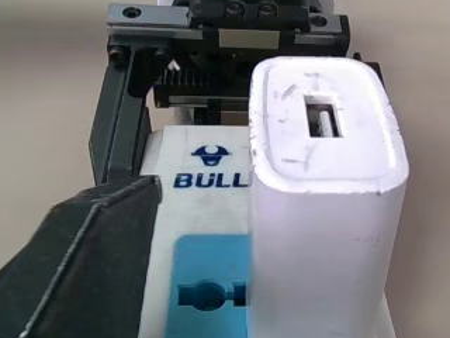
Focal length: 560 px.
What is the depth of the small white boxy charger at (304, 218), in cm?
9.2
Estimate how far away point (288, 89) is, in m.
0.107
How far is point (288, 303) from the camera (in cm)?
9.4
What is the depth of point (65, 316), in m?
0.062
